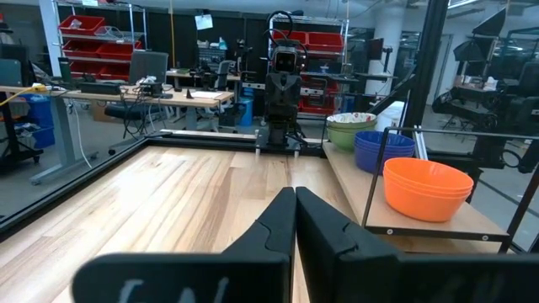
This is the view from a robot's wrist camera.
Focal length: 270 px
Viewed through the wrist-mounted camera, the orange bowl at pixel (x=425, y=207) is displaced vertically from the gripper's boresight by 0.142 metres down.
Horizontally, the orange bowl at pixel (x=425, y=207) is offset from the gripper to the right.
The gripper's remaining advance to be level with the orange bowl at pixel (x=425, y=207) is 0.233 metres.
